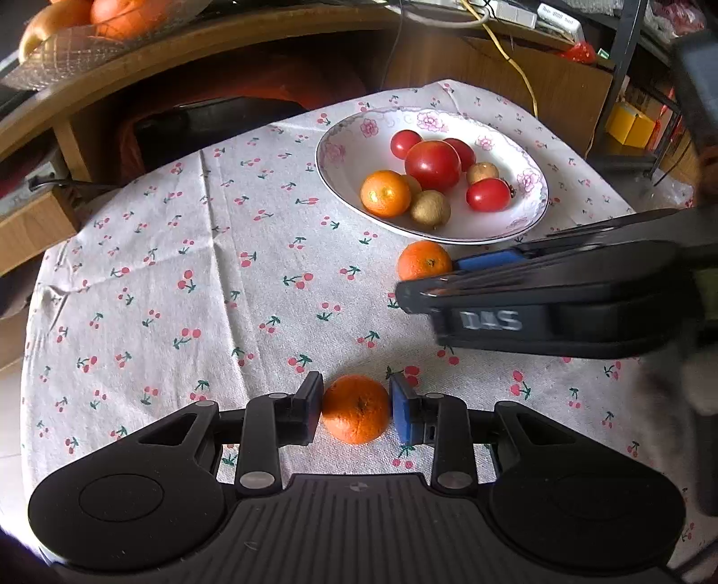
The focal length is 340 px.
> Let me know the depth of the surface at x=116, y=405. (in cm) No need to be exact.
I'd say 15 centimetres.
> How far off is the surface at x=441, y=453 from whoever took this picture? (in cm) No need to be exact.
Close to 7 centimetres.
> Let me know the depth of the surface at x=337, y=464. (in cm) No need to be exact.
15 centimetres from the camera.
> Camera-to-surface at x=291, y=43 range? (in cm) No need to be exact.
Close to 35 centimetres.
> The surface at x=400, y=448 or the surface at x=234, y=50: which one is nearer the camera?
Looks like the surface at x=400, y=448.
